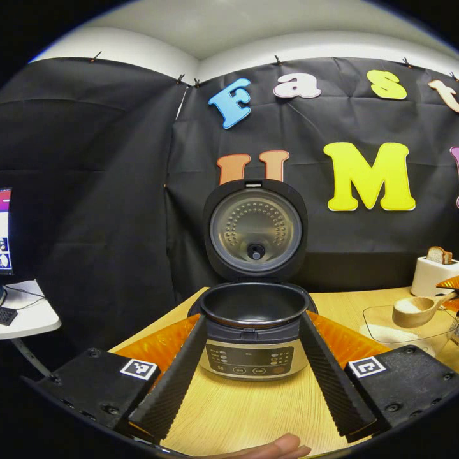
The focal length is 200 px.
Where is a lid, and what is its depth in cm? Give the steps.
Location: (255, 208)
Endpoints: (208, 230), (305, 230)
Size in the image = 305 − 208 = 97 px
Actual size ≈ 20.9 cm
Depth = focal length × actual size ÷ size in the image = 200 × 20.9 ÷ 97 = 43.1 cm
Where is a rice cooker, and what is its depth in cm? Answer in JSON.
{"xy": [253, 306], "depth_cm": 40.4}
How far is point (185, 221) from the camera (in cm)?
88.0
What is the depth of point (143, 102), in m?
0.691
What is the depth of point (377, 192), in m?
0.613
